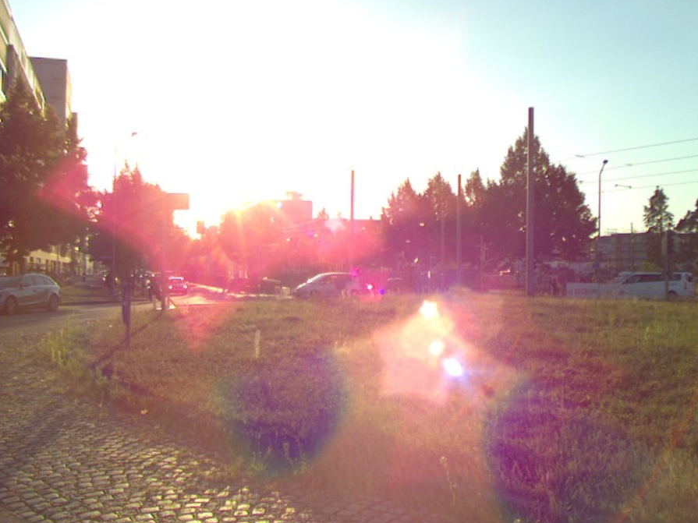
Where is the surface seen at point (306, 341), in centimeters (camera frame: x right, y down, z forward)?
(-65, 118, 1178)

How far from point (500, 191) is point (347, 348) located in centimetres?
6255

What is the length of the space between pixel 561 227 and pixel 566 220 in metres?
0.82

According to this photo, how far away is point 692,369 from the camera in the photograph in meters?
8.79

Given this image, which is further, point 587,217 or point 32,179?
point 587,217

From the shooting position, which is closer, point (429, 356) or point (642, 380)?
point (642, 380)

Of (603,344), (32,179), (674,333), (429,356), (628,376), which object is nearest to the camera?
(628,376)

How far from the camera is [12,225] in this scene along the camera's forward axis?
1877 inches

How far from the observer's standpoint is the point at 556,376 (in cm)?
852

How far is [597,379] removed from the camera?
8.32 meters

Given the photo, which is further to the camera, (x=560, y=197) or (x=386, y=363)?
(x=560, y=197)

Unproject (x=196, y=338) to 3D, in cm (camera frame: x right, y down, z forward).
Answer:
(-262, 128, 1328)

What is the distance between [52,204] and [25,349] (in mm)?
31684

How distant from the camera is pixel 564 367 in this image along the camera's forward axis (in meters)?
9.14

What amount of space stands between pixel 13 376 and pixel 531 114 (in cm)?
2938

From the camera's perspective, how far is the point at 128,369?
9.40 m

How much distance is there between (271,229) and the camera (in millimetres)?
77095

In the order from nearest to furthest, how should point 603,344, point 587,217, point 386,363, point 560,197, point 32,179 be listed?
point 386,363 < point 603,344 < point 32,179 < point 560,197 < point 587,217

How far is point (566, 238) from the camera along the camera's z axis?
69.8 meters

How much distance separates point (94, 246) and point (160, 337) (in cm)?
6142

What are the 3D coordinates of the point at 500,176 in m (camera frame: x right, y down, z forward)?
(14.36, -7.89, 74.25)

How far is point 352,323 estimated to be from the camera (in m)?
16.0

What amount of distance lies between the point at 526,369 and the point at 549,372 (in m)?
0.34
